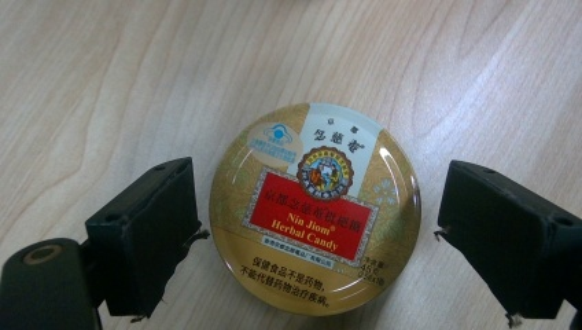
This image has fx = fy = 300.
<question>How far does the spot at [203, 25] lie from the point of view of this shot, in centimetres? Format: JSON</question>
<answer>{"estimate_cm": 13}</answer>
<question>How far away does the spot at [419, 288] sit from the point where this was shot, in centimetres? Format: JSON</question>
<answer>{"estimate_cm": 12}</answer>
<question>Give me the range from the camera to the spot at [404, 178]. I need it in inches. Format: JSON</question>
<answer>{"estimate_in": 4}</answer>
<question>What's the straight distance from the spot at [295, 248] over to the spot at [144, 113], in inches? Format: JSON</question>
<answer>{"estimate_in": 3}</answer>
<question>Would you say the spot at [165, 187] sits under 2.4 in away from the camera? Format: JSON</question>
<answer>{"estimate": false}</answer>
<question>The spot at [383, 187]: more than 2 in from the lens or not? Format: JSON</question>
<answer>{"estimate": true}</answer>
